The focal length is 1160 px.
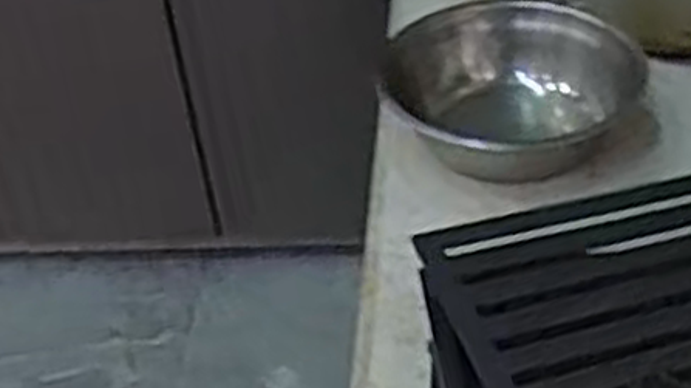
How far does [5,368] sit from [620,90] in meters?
1.213

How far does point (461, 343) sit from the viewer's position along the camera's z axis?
0.704 meters

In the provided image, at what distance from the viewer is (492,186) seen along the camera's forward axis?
2.906 ft

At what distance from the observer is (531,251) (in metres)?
0.745

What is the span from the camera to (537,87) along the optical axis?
3.262ft

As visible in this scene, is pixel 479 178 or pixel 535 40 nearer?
pixel 479 178

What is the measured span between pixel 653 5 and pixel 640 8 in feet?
0.041

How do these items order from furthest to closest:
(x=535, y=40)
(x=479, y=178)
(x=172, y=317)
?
(x=172, y=317), (x=535, y=40), (x=479, y=178)

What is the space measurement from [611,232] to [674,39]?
0.314 meters

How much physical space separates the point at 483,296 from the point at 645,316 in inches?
4.06

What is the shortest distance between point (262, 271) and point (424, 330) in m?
1.172

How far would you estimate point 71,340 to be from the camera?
188.0cm

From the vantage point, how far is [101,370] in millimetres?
1844

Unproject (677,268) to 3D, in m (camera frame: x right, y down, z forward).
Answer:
(0.217, 0.048, 0.734)

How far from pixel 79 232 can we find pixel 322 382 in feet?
1.955

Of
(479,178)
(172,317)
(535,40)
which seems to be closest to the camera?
(479,178)

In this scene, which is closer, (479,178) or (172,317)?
(479,178)

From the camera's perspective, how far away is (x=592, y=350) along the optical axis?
2.250ft

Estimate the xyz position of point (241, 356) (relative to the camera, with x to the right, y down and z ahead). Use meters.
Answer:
(-0.153, 0.245, 1.780)

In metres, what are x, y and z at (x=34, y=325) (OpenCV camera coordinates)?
(-0.481, 0.207, 1.900)

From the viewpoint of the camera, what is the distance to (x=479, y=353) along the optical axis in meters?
0.690

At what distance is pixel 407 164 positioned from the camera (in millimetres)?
937
